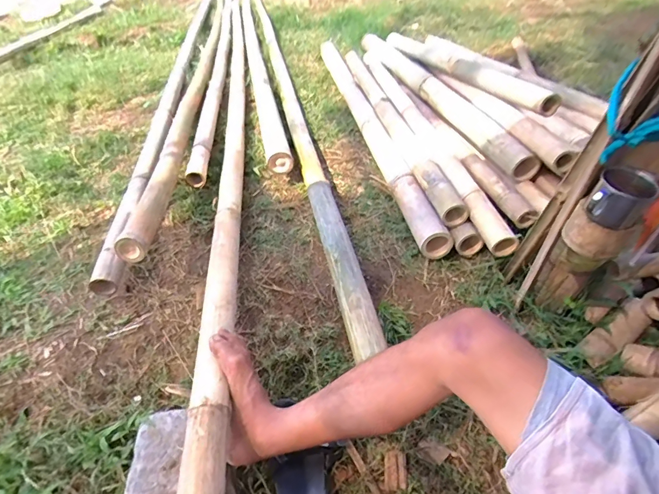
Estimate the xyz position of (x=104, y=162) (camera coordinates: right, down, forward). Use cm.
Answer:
(-85.2, -31.9, 153.5)

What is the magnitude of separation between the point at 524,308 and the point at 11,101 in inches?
100.10

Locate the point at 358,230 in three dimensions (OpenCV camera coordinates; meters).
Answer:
(0.081, -0.047, 1.135)

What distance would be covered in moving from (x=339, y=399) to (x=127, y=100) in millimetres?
2008

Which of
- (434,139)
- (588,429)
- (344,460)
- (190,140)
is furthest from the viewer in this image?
(190,140)

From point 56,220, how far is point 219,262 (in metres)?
0.724

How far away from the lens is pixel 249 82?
2020mm

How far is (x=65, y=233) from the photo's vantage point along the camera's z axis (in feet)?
4.036

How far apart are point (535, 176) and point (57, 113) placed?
2103 mm

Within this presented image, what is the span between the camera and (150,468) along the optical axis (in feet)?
2.333

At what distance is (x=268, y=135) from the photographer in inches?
57.51

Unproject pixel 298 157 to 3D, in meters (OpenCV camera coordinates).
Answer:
(-0.103, -0.298, 1.356)

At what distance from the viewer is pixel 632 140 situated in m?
0.588

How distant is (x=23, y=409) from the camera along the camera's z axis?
2.839 feet

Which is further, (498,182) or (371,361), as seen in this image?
(498,182)

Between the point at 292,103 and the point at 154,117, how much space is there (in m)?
0.593

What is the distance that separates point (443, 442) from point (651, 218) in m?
0.562

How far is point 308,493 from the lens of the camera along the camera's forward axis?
0.732 meters

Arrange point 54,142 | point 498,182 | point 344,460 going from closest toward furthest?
point 344,460
point 498,182
point 54,142

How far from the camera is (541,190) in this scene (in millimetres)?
1036

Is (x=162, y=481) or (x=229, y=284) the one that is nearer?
(x=162, y=481)

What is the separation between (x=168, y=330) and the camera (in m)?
0.940

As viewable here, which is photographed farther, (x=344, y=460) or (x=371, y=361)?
(x=344, y=460)
